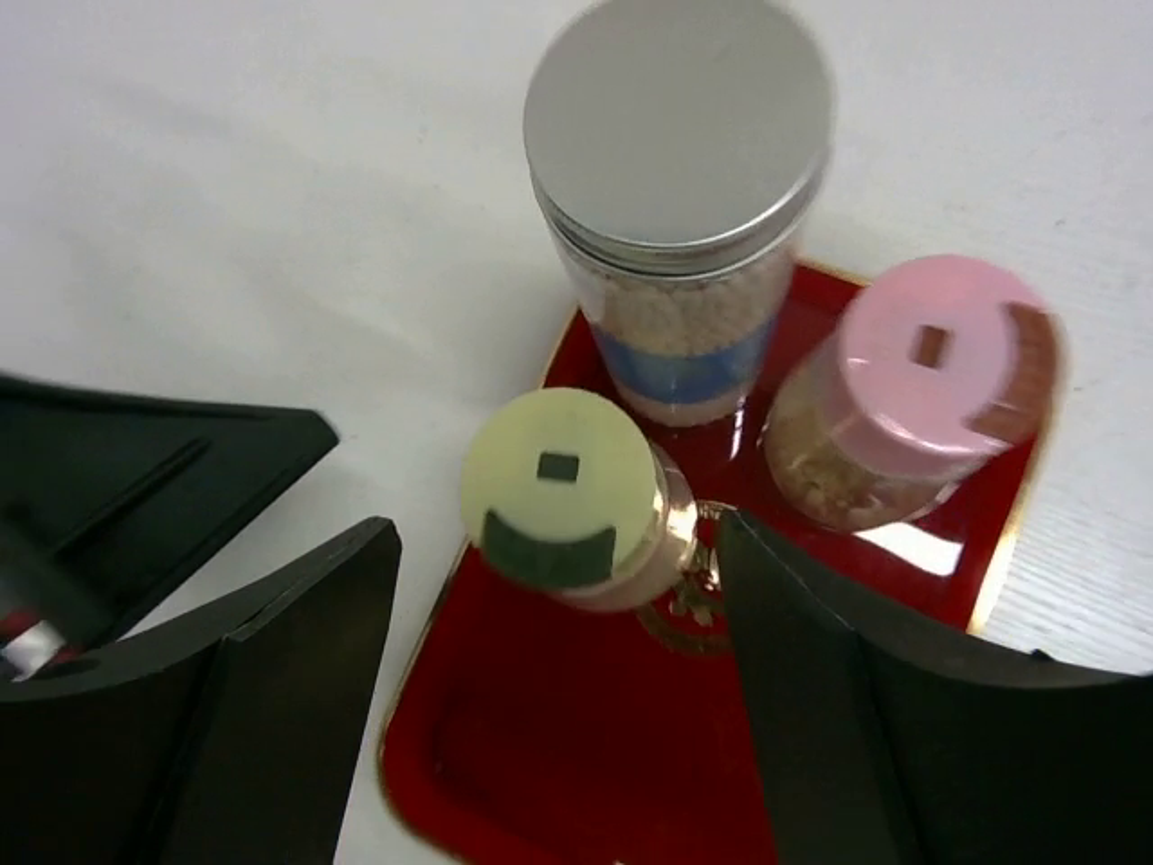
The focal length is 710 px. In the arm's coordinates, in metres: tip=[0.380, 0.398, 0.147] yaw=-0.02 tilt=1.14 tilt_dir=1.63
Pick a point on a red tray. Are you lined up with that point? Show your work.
Red tray: pixel (541, 757)
Where the gripper would land if it went straight down: (566, 537)
Error right in the picture ≈ -0.031 m
Error up in the picture ≈ -0.066 m
Picture right, in the arm's axes = (cos(yaw), sin(yaw)) = (cos(-0.02), sin(-0.02)) = (1.000, -0.020)
Picture up, in the arm's axes = (-sin(yaw), cos(yaw)) = (0.020, 1.000)
Move = error right × picture right + error up × picture up = -0.031 × (1.000, -0.020) + (-0.066) × (0.020, 1.000) = (-0.032, -0.065) m
New position = tip + move = (0.380, 0.398) + (-0.032, -0.065) = (0.348, 0.333) m
Length of the move = √((-0.032)² + (-0.065)²) = 0.072 m
Lined up (within 0.02 m)? 0.072 ≥ 0.02, so no
